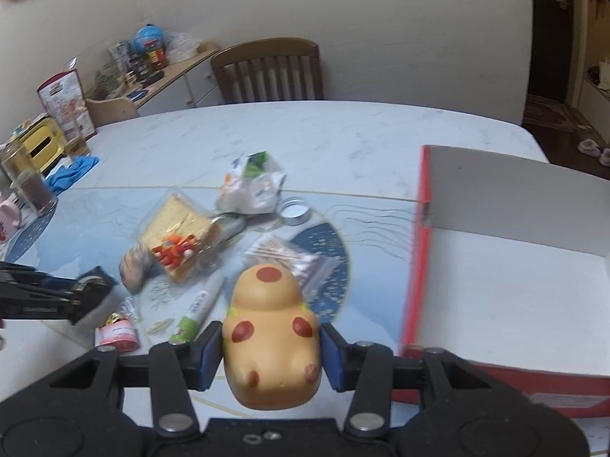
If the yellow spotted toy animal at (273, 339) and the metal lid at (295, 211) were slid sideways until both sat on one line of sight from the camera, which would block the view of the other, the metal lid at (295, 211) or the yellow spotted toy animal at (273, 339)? The yellow spotted toy animal.
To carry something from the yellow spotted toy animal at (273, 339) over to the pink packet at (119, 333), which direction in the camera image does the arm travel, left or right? Left.
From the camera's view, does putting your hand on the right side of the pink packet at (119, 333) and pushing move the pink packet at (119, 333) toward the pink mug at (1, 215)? Yes.
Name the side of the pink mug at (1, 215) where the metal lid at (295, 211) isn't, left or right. Left.
